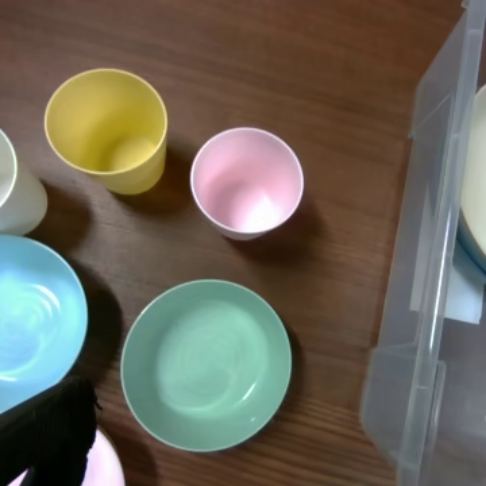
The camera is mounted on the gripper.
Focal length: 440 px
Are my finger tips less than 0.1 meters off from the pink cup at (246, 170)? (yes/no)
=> no
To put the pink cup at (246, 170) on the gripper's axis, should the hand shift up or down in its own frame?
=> down
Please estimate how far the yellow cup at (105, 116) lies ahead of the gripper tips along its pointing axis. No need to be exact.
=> 28 centimeters
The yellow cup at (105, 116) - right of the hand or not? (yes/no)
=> no
